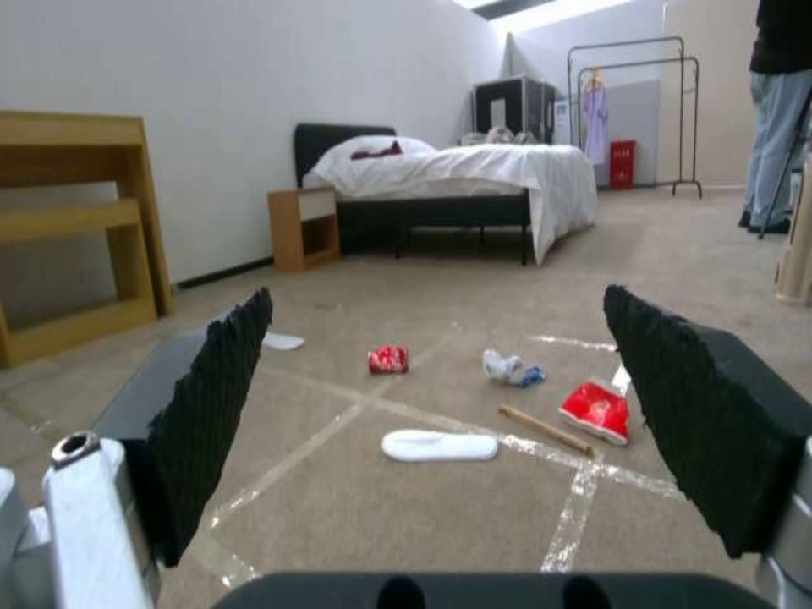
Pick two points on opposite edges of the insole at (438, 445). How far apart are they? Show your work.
Real size ~ 27.9 cm
Endpoints: (381, 445), (498, 445)
Size in pixels = 498 - 381 = 117 px
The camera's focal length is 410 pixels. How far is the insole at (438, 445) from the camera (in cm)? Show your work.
Distance = focal length * real size / size in pixels = 410 * 27.9 / 117 = 97.8 cm
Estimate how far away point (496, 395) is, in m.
1.171
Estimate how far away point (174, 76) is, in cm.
268.0
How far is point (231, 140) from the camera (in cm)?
301.7
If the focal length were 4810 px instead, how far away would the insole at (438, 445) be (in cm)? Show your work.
Distance = focal length * real size / size in pixels = 4810 * 27.9 / 117 = 1147.0 cm
